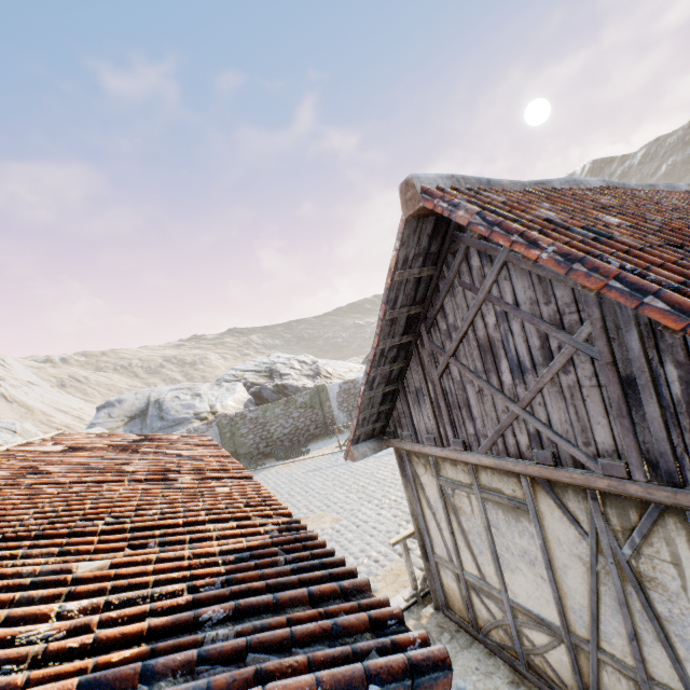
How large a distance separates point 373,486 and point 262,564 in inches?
397

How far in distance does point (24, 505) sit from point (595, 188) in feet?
24.9

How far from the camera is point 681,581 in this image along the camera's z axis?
278 cm

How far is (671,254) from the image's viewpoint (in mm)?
2473

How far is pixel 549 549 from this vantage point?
12.5 ft

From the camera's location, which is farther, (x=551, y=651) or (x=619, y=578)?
(x=551, y=651)

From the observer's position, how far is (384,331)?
4.21m

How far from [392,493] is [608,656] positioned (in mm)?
7823

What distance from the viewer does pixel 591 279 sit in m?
2.07

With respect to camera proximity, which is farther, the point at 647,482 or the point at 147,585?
the point at 647,482

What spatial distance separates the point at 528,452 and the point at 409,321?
6.33 ft

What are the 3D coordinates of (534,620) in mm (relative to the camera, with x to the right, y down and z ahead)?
(2297, 3343, 4188)

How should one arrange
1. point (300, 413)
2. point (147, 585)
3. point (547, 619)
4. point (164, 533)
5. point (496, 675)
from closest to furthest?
1. point (147, 585)
2. point (164, 533)
3. point (547, 619)
4. point (496, 675)
5. point (300, 413)

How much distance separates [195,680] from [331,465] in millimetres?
14668

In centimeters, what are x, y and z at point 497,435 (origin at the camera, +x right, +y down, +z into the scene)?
(165, 97, 373)

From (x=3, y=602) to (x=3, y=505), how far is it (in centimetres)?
234

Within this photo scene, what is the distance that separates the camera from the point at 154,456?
6996mm

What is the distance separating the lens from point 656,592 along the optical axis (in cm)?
296

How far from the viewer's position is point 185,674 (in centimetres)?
152

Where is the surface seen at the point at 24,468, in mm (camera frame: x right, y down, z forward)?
(-4881, 1879, 5250)

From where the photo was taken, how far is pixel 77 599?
6.61ft

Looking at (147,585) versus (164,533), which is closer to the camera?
(147,585)

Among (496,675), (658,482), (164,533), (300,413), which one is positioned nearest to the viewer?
(658,482)
